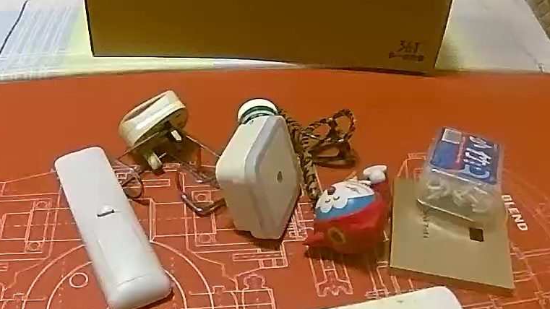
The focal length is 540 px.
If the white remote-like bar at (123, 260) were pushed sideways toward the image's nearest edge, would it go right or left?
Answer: left
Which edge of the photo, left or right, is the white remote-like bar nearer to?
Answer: left
